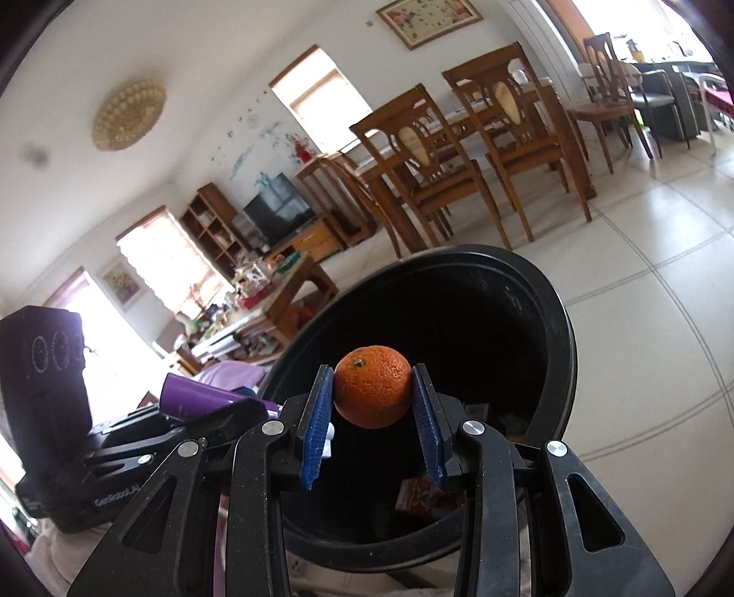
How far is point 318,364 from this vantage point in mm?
314

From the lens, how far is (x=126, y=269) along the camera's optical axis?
2906 millimetres

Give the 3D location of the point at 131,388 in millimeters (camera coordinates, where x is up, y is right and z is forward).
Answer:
(-1005, -2923, 2526)

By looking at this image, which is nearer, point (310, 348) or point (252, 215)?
point (310, 348)

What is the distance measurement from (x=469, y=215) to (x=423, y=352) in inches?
80.10

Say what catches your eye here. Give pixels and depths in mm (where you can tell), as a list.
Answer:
- bin [562, 331]: 127 mm
- colourful packet [422, 498]
- purple container [202, 398]: 139 mm

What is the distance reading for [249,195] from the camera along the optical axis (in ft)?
12.124

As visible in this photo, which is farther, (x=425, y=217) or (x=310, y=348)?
(x=425, y=217)

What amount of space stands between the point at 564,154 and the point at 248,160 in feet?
12.322

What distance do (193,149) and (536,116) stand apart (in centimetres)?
450.6

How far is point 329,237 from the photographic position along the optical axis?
3.312 metres

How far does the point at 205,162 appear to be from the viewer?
11.355 feet

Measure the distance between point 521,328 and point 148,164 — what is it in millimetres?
4552

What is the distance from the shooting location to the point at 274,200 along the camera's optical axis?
337.6cm

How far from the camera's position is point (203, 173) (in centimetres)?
358.0

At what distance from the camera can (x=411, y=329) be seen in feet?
1.048

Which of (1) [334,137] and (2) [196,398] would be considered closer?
(2) [196,398]

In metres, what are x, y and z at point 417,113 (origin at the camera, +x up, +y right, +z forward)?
(0.934, 0.241, 1.126)
